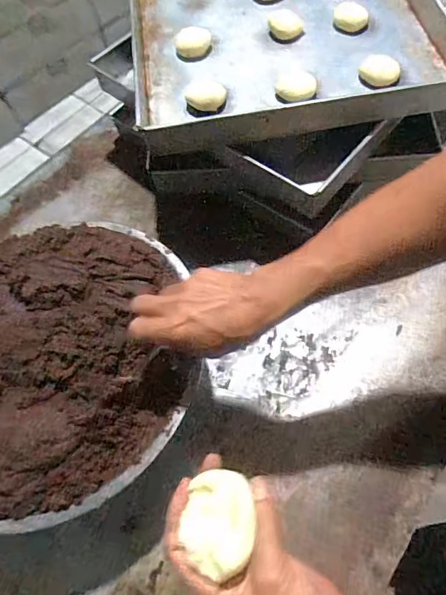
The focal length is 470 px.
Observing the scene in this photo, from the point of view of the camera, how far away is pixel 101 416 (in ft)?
1.753

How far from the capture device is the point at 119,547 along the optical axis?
1.967 feet

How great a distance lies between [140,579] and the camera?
1.909 feet

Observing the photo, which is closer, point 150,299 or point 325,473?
point 150,299

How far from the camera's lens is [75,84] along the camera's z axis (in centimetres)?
196.8

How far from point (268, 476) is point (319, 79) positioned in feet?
1.776

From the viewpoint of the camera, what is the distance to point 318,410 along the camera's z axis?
2.080 ft

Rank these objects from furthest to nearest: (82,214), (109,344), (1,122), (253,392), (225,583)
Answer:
(1,122) > (82,214) > (253,392) > (109,344) > (225,583)

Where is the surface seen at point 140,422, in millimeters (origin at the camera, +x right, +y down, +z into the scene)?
(-88, 132, 552)

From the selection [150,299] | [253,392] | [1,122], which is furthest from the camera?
[1,122]

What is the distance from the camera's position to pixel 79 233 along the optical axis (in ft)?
2.044

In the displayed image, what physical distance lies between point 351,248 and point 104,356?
303mm

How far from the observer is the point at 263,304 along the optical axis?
0.437 metres

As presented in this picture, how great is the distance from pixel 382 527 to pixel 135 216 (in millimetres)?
585

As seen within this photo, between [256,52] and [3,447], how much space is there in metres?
0.624

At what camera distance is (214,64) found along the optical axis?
691mm

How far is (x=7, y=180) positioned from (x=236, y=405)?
1.567m

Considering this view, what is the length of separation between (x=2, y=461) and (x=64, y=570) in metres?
0.174

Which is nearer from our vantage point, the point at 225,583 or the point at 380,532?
the point at 225,583

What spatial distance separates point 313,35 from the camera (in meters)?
0.690

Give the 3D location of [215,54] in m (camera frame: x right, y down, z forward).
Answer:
(-0.013, -0.387, 0.697)

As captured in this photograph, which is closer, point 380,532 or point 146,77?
point 380,532

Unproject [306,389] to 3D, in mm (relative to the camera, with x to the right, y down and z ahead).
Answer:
(115, 120, 647)
